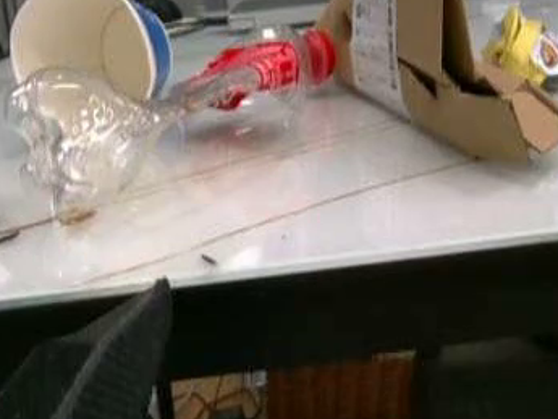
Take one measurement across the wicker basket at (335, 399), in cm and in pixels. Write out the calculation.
Physical size ≈ 29.4 cm
Endpoints: (269, 399), (411, 399)
Size in pixels = 411 - 269 = 142 px
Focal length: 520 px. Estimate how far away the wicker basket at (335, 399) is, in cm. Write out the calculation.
Distance from the camera = focal length × physical size / size in pixels = 520 × 29.4 / 142 = 107.7 cm
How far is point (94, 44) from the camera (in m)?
0.363
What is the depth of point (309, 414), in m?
1.089
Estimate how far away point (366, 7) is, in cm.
35.3
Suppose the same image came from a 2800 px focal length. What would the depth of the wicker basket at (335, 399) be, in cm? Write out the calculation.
Distance from the camera = focal length × physical size / size in pixels = 2800 × 29.4 / 142 = 579.7 cm
